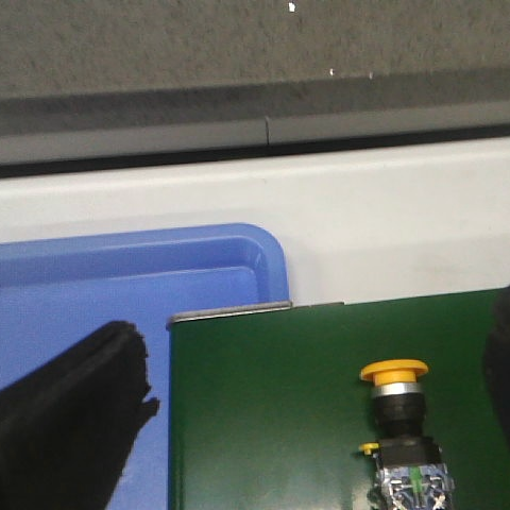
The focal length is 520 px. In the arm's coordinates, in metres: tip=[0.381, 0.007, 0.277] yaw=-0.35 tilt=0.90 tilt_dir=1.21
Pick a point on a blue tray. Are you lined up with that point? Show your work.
Blue tray: at (45, 292)
Where the gripper would land, going straight down: (295, 480)
Offset right in the picture ≈ -0.190 m
Offset up in the picture ≈ 0.131 m
Picture right, in the arm's axes = (cos(yaw), sin(yaw)) = (cos(-0.35), sin(-0.35)) = (0.939, -0.343)
Picture up, in the arm's axes = (-sin(yaw), cos(yaw)) = (0.343, 0.939)
Move = offset right × picture right + offset up × picture up = -0.190 × (0.939, -0.343) + 0.131 × (0.343, 0.939) = (-0.133, 0.188) m
Target = tip + move = (0.381, 0.007) + (-0.133, 0.188) = (0.248, 0.195) m
Length of the move = √((-0.133)² + 0.188²) = 0.230 m
Lined up (within 0.02 m)? 0.230 ≥ 0.02, so no
